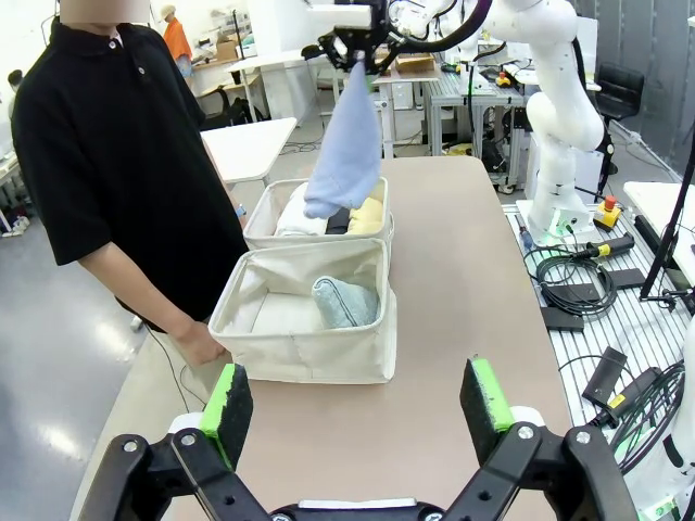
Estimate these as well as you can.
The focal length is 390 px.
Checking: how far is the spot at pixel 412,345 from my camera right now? about 0.670 m
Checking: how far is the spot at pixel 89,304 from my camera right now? about 2.266 m
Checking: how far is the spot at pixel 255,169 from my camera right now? about 1.339 m
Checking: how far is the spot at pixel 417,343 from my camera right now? about 0.674 m
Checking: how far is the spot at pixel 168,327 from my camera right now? about 0.741 m
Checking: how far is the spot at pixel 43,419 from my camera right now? about 1.578 m
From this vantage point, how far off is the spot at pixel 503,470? about 0.082 m
